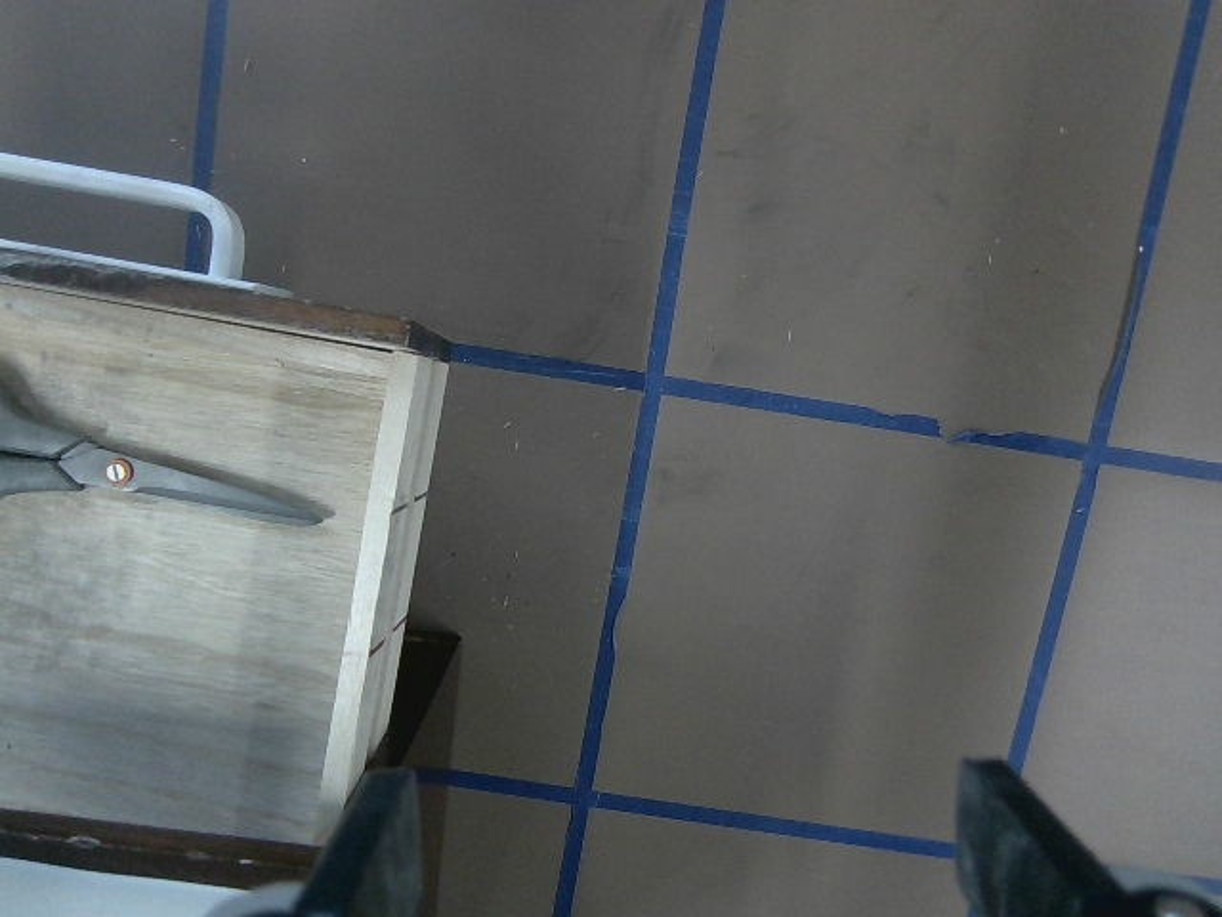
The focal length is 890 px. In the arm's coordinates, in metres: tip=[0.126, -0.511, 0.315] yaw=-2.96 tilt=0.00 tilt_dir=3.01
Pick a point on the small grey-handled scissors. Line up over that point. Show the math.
Small grey-handled scissors: pixel (44, 457)
Spot straight below the gripper: (640, 507)
Error right in the image: about -0.237 m
Error up in the image: about 0.045 m
Image right, in the arm's axes = (cos(yaw), sin(yaw)) = (cos(-2.96), sin(-2.96)) = (-0.984, -0.181)
Image up, in the arm's axes = (-sin(yaw), cos(yaw)) = (0.181, -0.984)
Move = error right * image right + error up * image up = -0.237 * (-0.984, -0.181) + 0.045 * (0.181, -0.984) = (0.241, -0.001) m
Goal = tip + move = (0.126, -0.511) + (0.241, -0.001) = (0.367, -0.512) m
Distance to move = sqrt(0.241^2 + (-0.001)^2) = 0.241 m
Lined up before moving (within 0.02 m)? 0.241 >= 0.02, so no
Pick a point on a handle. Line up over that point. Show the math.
Handle: pixel (27, 170)
Spot straight below the gripper: (640, 507)
Error right in the image: about -0.218 m
Error up in the image: about 0.149 m
Image right, in the arm's axes = (cos(yaw), sin(yaw)) = (cos(-2.96), sin(-2.96)) = (-0.984, -0.181)
Image up, in the arm's axes = (-sin(yaw), cos(yaw)) = (0.181, -0.984)
Move = error right * image right + error up * image up = -0.218 * (-0.984, -0.181) + 0.149 * (0.181, -0.984) = (0.241, -0.107) m
Goal = tip + move = (0.126, -0.511) + (0.241, -0.107) = (0.367, -0.618) m
Distance to move = sqrt(0.241^2 + (-0.107)^2) = 0.264 m
Lined up before moving (within 0.02 m)? 0.264 >= 0.02, so no
